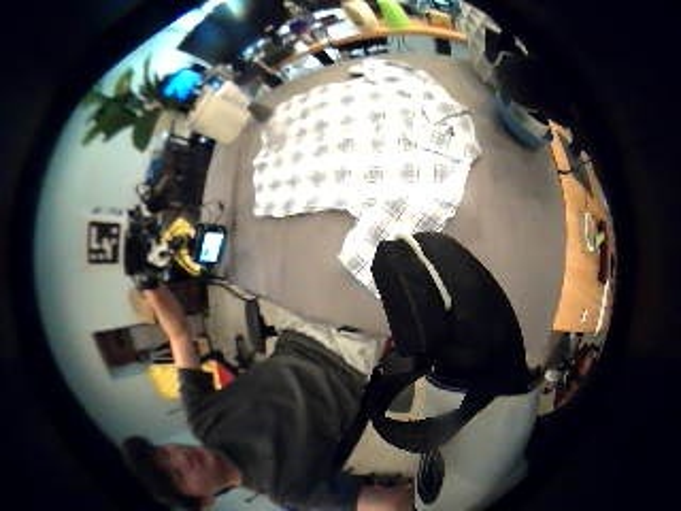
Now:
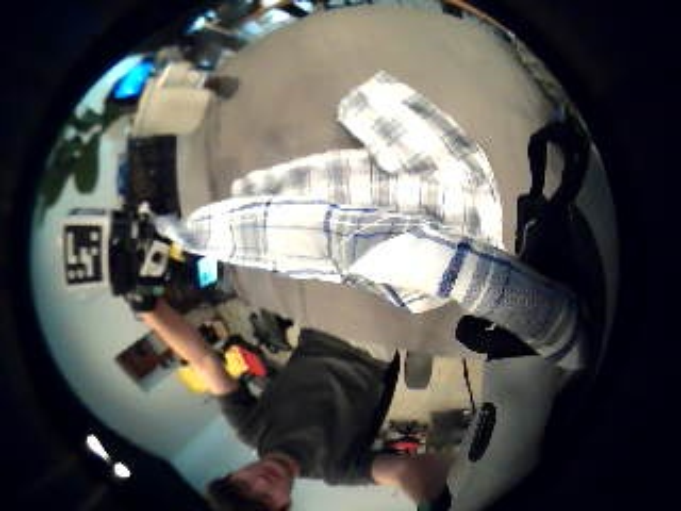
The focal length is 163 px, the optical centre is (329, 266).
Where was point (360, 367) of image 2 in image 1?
[331, 373]
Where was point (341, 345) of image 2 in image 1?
[315, 347]
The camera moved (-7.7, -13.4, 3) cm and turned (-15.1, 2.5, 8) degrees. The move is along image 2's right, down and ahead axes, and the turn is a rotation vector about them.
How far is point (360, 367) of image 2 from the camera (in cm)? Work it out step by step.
Match in image 1: (331, 373)
Lens distortion: too large to triangulate
Depth by eye ≈ 45.1 cm
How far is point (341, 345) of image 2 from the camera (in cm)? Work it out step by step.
Match in image 1: (315, 347)
Lens distortion: small
Corrected for the turn = (315, 347) rotated by (15.1, -2.5, -8) degrees = (317, 300)
Disparity in y = 300 − 345 = -45 px
Pixels from centre = 300 − 266 = 34 px
Depth = (focal length × move down − pixels from centre × move ahead) / disparity = (163 × (-13.4) − 34 × 3) / (-45) = (-2184.2 − 102) / (-45) = -2286.2 / (-45) = 50.8 cm
